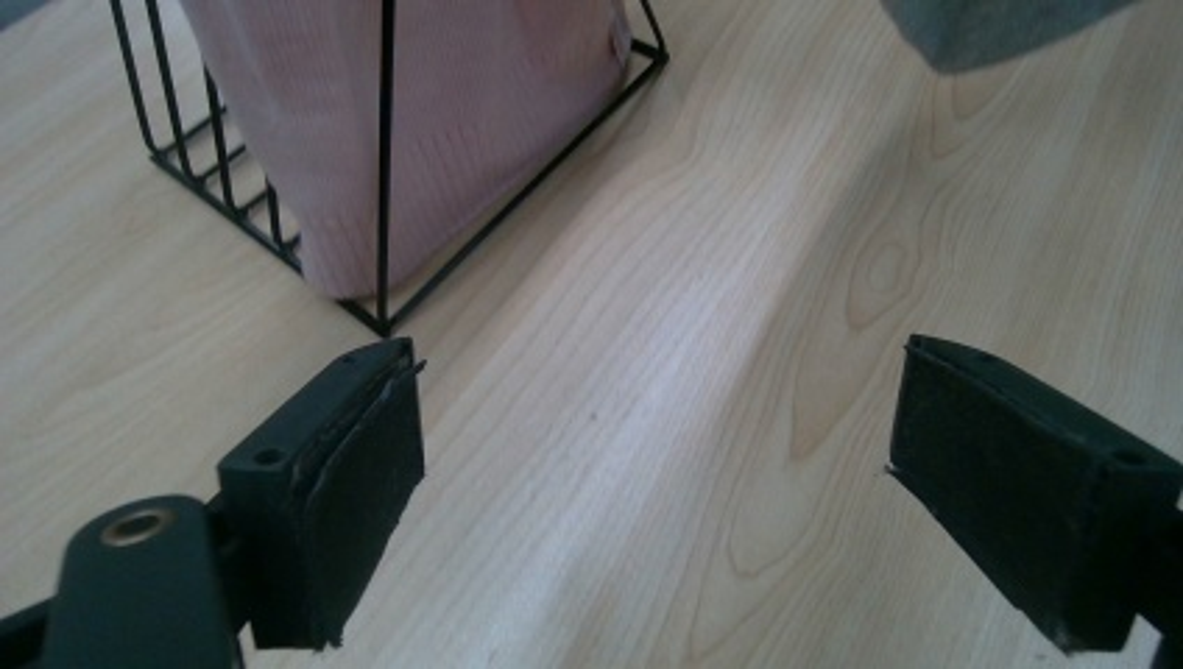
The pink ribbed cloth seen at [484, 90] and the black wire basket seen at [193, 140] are 166 mm apart.
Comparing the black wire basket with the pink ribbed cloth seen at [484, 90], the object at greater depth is the black wire basket.
